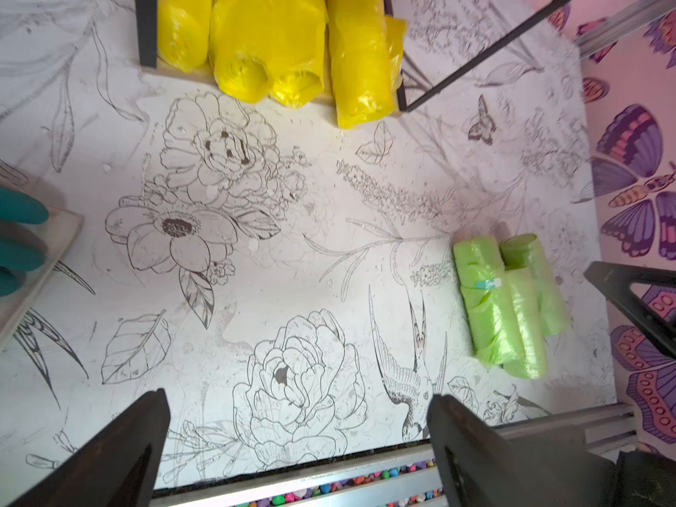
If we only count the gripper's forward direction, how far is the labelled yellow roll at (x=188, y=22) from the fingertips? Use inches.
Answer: Approximately 7.4 in.
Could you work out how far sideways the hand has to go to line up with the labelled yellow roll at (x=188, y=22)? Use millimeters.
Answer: 80 mm left.
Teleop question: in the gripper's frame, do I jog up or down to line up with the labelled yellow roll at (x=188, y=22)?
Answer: Up.
